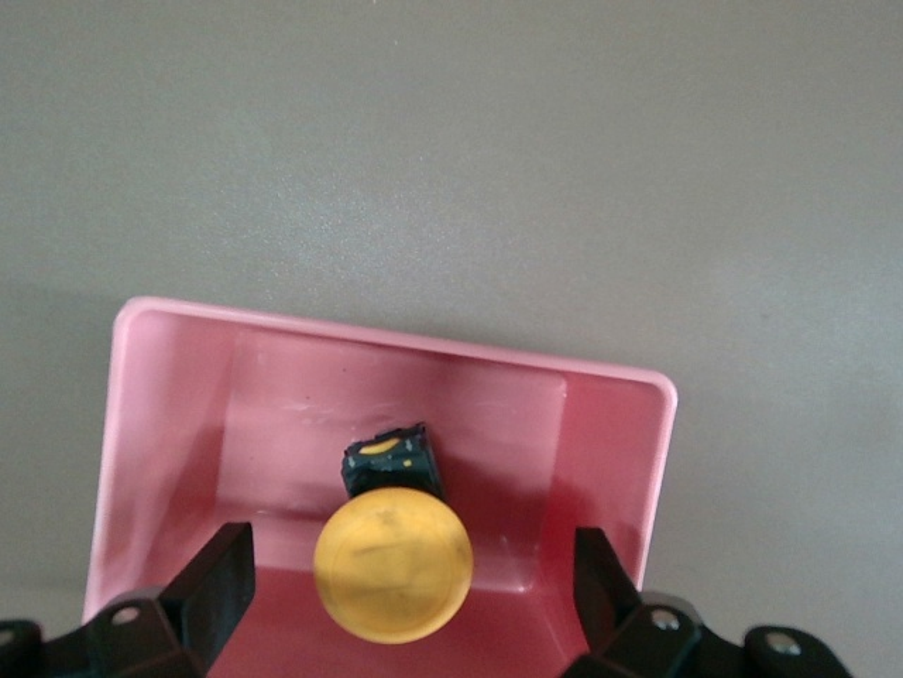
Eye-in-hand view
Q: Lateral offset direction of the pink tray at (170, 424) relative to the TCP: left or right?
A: left
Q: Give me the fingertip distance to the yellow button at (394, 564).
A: 1.3 inches
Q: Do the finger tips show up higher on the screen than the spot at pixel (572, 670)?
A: yes
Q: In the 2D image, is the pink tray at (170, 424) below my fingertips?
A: no
